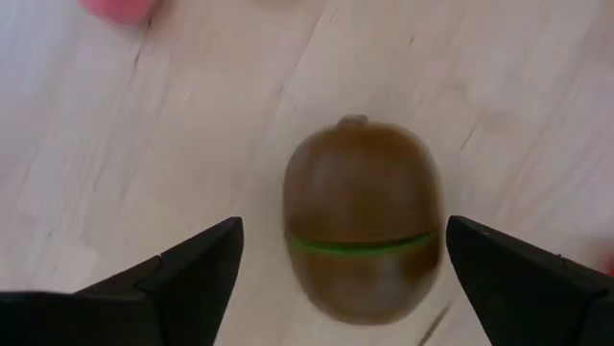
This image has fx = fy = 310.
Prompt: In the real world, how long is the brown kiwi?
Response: About 7.5 cm

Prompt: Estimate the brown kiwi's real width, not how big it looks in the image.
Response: About 5.0 cm

